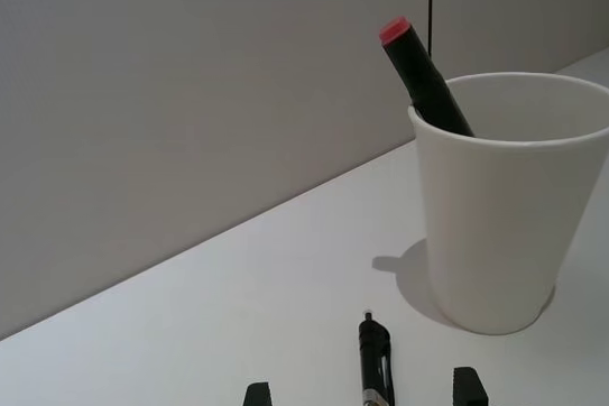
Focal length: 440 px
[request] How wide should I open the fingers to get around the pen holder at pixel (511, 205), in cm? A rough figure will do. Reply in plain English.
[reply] The real-world width of the pen holder at pixel (511, 205) is close to 8 cm.
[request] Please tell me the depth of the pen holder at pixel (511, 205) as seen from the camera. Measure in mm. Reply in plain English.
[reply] From the lens, the pen holder at pixel (511, 205) is about 176 mm away.
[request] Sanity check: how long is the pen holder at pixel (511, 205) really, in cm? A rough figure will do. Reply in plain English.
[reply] The true length of the pen holder at pixel (511, 205), not its pixel size, is 13 cm.
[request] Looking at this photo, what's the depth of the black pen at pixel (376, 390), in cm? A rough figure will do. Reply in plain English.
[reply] The depth of the black pen at pixel (376, 390) is 20 cm.
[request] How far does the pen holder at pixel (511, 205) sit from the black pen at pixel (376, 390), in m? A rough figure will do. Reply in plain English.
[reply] The estimated distance from the pen holder at pixel (511, 205) to the black pen at pixel (376, 390) is 0.10 m.
